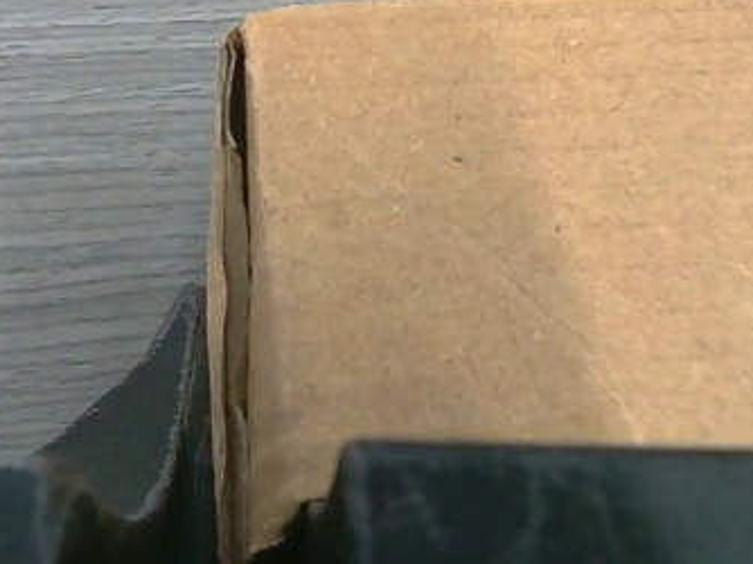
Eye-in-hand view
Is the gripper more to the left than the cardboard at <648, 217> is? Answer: yep
